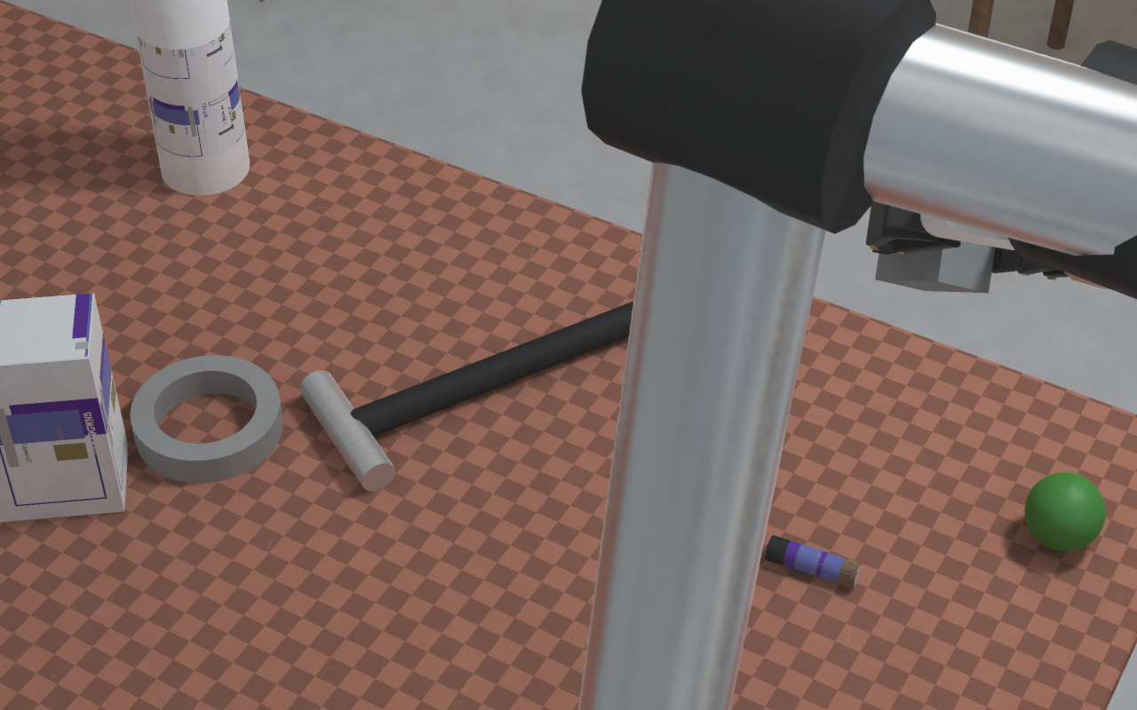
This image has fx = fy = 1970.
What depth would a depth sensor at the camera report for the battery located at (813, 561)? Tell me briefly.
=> Around 1.36 m.
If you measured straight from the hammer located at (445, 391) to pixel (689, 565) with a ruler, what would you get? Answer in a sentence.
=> My estimate is 0.65 m.
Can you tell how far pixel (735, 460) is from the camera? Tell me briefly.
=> Roughly 0.81 m.
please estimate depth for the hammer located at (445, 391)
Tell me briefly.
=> Around 1.48 m.
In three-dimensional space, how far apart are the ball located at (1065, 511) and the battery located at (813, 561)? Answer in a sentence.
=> The distance is about 0.18 m.
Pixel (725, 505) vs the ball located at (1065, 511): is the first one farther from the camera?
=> nope
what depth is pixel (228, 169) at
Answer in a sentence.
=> It's 1.67 m away.
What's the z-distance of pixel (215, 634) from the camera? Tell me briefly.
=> Estimated at 1.34 m.
